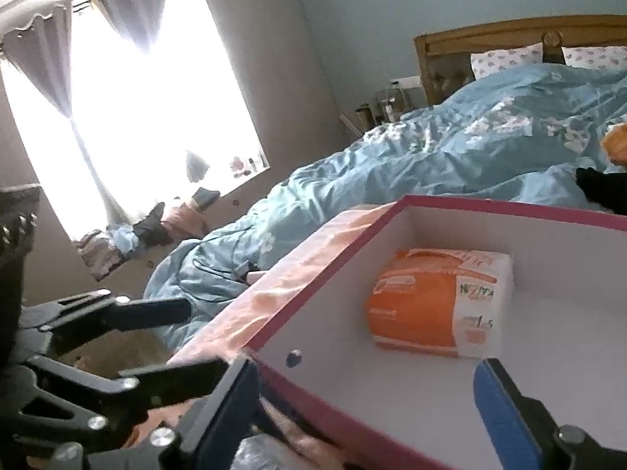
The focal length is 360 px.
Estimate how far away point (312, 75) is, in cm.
249.9
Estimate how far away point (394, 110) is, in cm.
223.3
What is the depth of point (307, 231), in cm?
90.4
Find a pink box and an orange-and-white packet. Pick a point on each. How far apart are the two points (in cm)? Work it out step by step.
Pink box: at (597, 325), depth ≈ 28.5 cm
Orange-and-white packet: at (441, 302), depth ≈ 30.2 cm
Difference across the image ≈ 15.6 cm
Depth difference = 30.2 - 28.5 = 1.7 cm
Total distance = sqrt(difference across the image^2 + depth difference^2) = sqrt(15.6^2 + 1.7^2) = 15.7 cm
